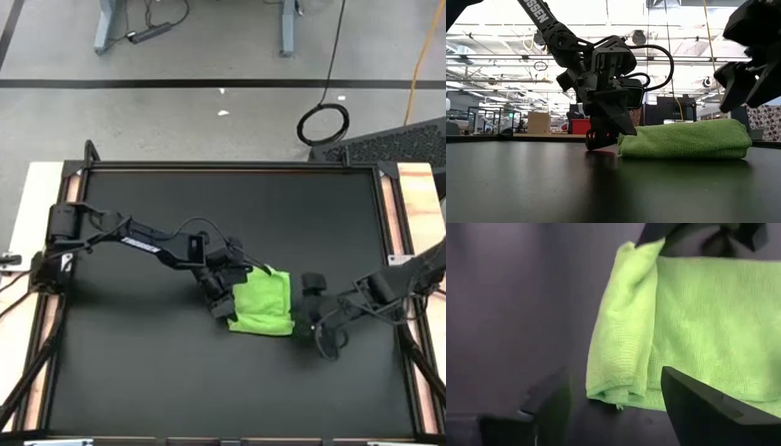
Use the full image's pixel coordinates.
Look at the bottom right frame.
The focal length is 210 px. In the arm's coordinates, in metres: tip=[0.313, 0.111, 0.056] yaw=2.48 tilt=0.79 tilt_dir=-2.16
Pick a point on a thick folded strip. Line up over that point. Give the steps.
Thick folded strip: at (625, 336)
Going straight down, the gripper lands at: (619, 383)
Offset right in the picture ≈ 0.005 m
Offset up in the picture ≈ 0.033 m
Picture right, in the arm's axes = (cos(yaw), sin(yaw)) = (cos(2.48), sin(2.48)) = (-0.789, 0.614)
Picture up, in the arm's axes = (-sin(yaw), cos(yaw)) = (-0.614, -0.789)
Move = offset right × picture right + offset up × picture up = 0.005 × (-0.789, 0.614) + 0.033 × (-0.614, -0.789) = (-0.024, -0.023) m
New position = tip + move = (0.313, 0.111) + (-0.024, -0.023) = (0.289, 0.088) m
Distance to move = √((-0.024)² + (-0.023)²) = 0.033 m
Lined up before the move (within 0.02 m)? 0.033 ≥ 0.02, so no
